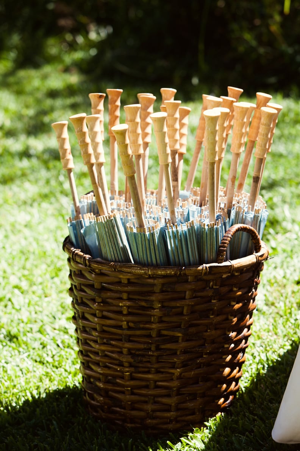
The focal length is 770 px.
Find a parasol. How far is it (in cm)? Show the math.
Position in the image: (112, 142)
Endpoints: (113, 89), (113, 195)
Apparent size = 195 − 89 = 106 px
Actual size ≈ 24.2 cm
Distance from the camera = focal length × actual size / apparent size = 770 × 24.2 / 106 = 175.8 cm
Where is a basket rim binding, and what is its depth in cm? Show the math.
Position in the image: (179, 270)
Endpoints: (71, 258), (267, 254)
Apparent size = √((267 − 71)² + (258 − 254)²) = 196 px
Actual size ≈ 40.0 cm
Distance from the camera = focal length × actual size / apparent size = 770 × 40.0 / 196 = 157.1 cm
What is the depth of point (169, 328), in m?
1.606
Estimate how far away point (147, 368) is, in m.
1.647
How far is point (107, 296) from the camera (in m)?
1.609
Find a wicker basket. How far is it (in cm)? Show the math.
Position in the image: (162, 336)
Endpoints: (83, 386), (266, 258)
Apparent size = √((266 − 83)² + (386 − 258)²) = 223 px
Actual size ≈ 47.5 cm
Distance from the camera = focal length × actual size / apparent size = 770 × 47.5 / 223 = 164.0 cm
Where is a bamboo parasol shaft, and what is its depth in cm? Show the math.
Position in the image: (164, 157)
Endpoints: (158, 112), (173, 223)
Apparent size = √((173 − 158)² + (223 − 112)²) = 112 px
Actual size ≈ 22.6 cm
Distance from the camera = focal length × actual size / apparent size = 770 × 22.6 / 112 = 155.4 cm
